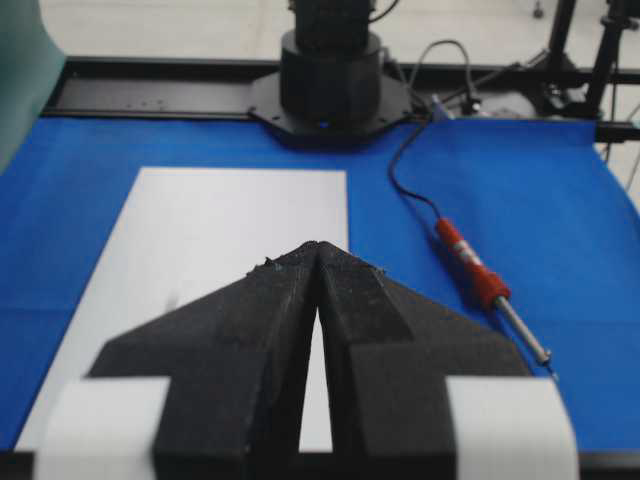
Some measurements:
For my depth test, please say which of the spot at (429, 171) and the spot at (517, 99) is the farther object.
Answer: spot at (517, 99)
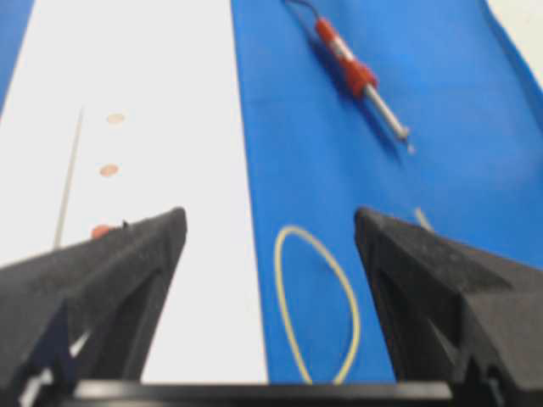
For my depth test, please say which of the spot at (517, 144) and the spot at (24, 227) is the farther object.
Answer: spot at (517, 144)
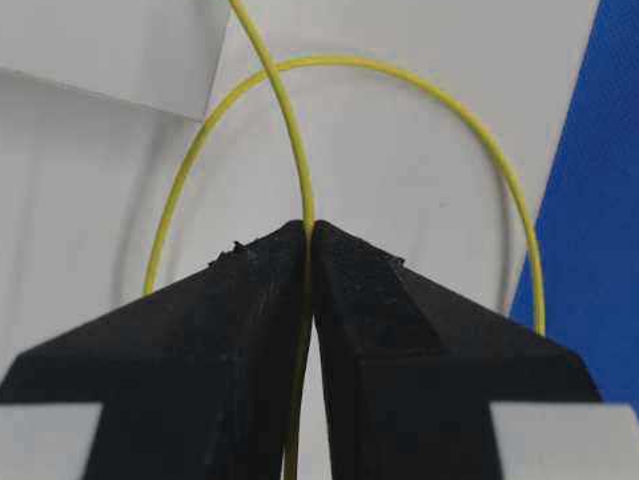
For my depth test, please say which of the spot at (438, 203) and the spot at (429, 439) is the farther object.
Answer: spot at (438, 203)
